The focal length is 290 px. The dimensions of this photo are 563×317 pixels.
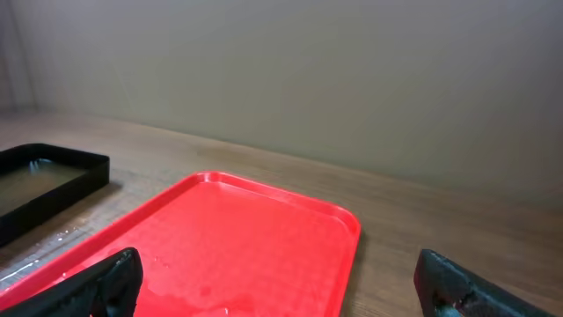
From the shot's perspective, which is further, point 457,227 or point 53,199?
point 457,227

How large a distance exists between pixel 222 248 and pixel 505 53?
0.55m

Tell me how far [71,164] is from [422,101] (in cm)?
66.0

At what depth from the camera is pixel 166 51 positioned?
0.67m

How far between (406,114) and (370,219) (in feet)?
0.78

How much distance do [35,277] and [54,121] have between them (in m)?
0.61

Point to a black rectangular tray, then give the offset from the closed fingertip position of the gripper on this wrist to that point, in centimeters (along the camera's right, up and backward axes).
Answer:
[53,177], offset (-38.9, 0.0, -39.3)

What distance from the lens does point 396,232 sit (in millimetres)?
427

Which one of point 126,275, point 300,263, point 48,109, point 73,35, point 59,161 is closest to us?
point 126,275

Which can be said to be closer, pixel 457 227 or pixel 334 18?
pixel 457 227

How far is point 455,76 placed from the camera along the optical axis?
509mm

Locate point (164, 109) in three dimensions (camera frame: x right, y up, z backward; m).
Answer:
(-0.298, 0.124, -0.738)

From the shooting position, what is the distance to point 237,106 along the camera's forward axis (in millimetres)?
667

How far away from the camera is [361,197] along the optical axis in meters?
0.51

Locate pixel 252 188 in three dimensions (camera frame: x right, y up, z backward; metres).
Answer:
(-0.047, -0.055, -0.499)

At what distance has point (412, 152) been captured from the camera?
0.58 m

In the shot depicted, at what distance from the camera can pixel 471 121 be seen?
527 mm

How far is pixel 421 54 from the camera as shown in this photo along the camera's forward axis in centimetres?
51.4
